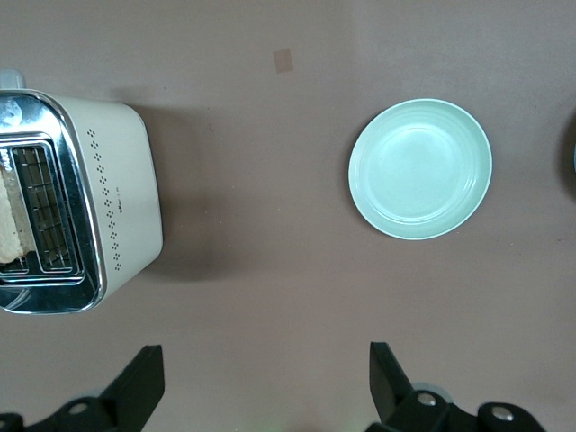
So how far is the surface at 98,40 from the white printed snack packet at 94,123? not in this picture
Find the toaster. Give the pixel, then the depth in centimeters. 108,198, 40.4 cm
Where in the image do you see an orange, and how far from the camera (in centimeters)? orange not visible
